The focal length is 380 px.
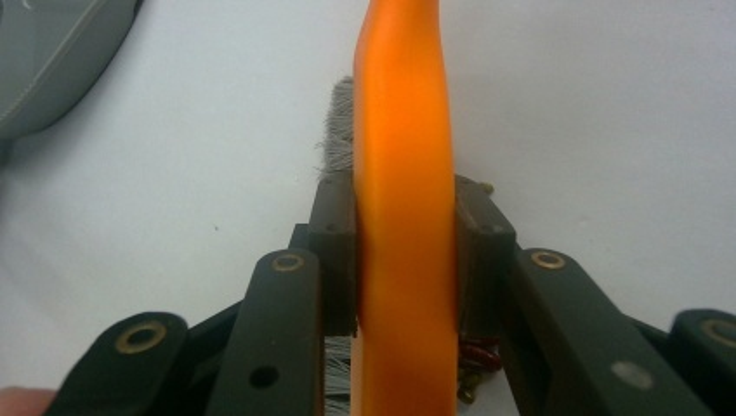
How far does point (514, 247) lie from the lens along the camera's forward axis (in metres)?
0.073

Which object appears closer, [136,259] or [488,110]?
[488,110]

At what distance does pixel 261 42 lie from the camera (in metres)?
0.183

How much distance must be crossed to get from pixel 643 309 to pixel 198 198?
0.585 ft

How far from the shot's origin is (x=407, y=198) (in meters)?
0.077

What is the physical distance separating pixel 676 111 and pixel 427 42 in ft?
0.274

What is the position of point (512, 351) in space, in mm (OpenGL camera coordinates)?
(27, -27, -69)

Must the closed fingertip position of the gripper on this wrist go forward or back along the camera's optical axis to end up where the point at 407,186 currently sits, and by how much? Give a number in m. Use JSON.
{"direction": "back", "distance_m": 0.035}

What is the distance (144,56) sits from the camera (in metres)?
0.218

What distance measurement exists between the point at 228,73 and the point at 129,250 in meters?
0.104

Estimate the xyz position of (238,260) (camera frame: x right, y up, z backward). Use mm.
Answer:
(-56, -23, -164)

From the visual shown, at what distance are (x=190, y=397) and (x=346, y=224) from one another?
0.129ft

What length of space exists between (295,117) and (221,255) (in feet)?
0.230

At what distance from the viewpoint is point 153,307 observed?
0.588 ft

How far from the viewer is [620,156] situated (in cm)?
11.4

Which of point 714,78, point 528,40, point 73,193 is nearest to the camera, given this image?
point 714,78

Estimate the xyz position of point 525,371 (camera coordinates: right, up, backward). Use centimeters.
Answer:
(2.7, -2.8, -6.5)

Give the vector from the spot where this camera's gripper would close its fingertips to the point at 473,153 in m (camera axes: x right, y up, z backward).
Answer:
(0.028, 0.026, -0.019)

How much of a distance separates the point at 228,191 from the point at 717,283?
17.6cm

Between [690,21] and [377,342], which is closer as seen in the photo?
[377,342]

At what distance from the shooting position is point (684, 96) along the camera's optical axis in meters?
0.110

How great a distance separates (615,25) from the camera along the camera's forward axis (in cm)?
12.1

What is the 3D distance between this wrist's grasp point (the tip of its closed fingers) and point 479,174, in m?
0.039

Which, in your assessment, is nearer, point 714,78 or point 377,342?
point 377,342

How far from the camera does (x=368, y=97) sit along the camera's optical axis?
3.08 inches

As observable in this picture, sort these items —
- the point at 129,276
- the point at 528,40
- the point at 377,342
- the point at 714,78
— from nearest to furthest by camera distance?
1. the point at 377,342
2. the point at 714,78
3. the point at 528,40
4. the point at 129,276

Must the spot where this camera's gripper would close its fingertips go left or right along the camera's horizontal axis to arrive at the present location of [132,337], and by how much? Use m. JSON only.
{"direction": "left", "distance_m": 0.045}
